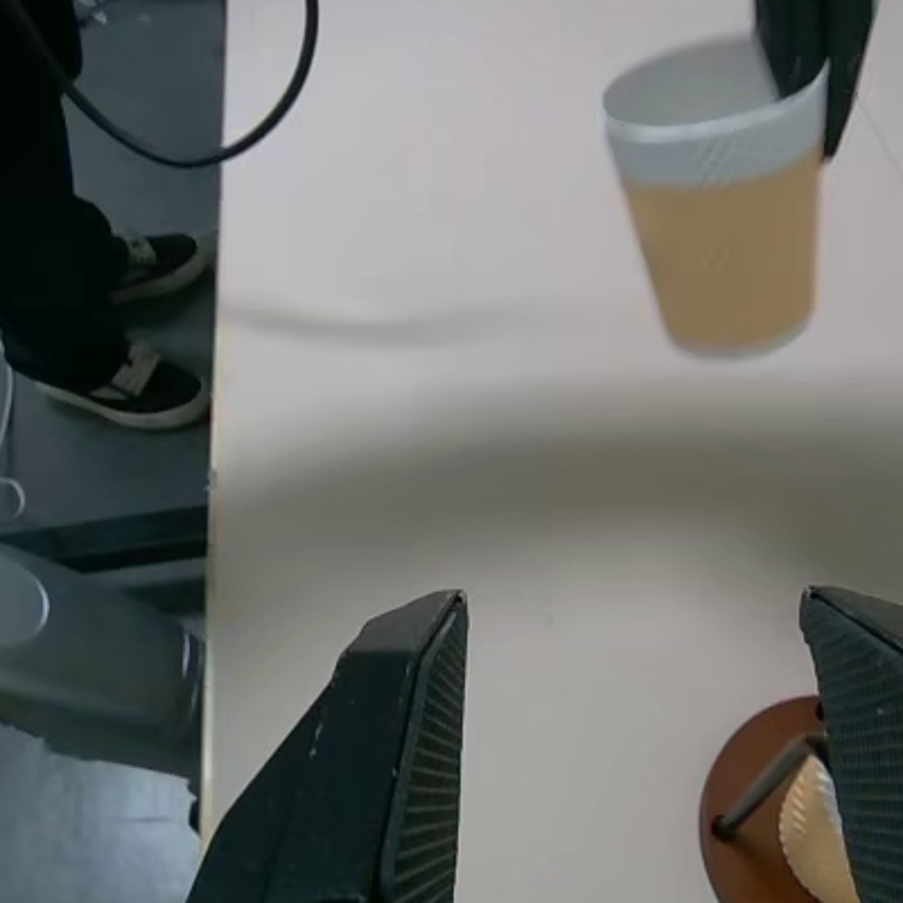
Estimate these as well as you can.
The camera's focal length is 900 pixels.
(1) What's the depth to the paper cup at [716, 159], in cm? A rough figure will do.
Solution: 25 cm
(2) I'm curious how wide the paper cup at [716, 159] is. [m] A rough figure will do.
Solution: 0.06 m
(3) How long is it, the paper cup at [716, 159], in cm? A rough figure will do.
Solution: 10 cm
